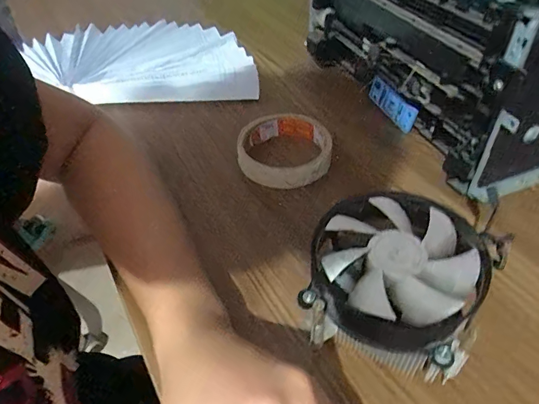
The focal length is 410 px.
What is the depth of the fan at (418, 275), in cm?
25.2
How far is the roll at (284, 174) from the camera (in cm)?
39.1
